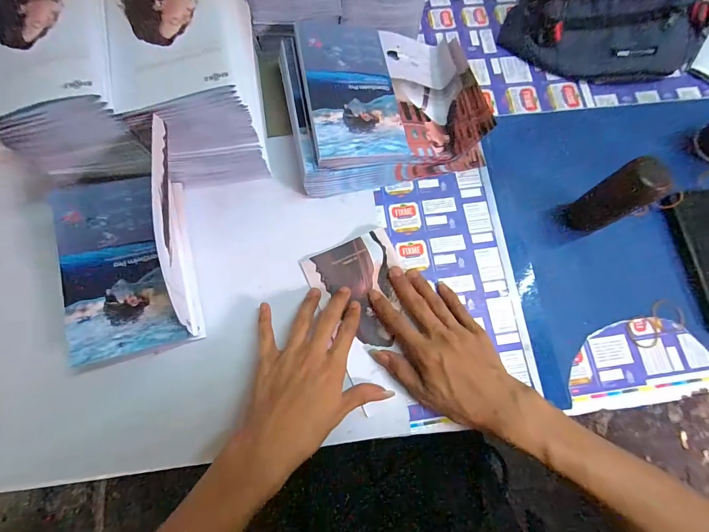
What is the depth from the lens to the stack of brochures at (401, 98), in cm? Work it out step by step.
Edge pixels: (288, 108), (492, 109)
Real span parallel to the image plane ≈ 24.2 cm
Apparent span = √((492 - 288)² + (109 - 108)²) = 204 px
Focal length ≈ 350 px
Depth = focal length × real span / apparent span = 350 × 24.2 / 204 = 41.5 cm
